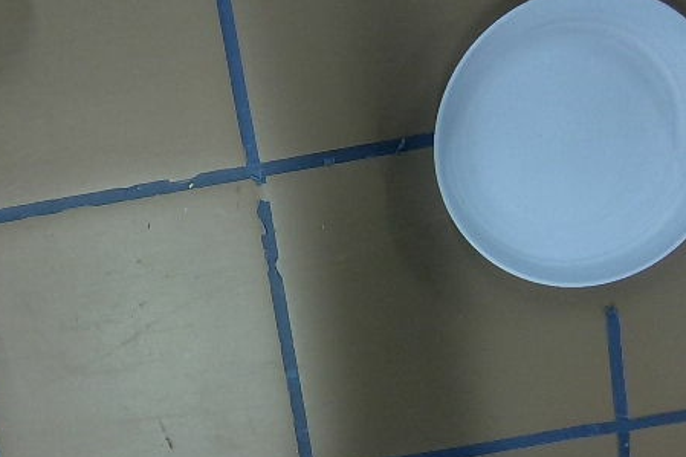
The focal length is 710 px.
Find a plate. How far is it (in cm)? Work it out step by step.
Position in the image: (587, 119)
Edges: (482, 35), (685, 238)
Apparent span = √((685 − 482)² + (238 − 35)²) = 287 px
True span ≈ 19.8 cm
Depth = focal length × true span ÷ apparent span = 710 × 19.8 ÷ 287 = 49.0 cm
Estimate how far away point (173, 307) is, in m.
0.525
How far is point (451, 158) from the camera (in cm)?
48.9
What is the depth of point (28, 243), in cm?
51.7
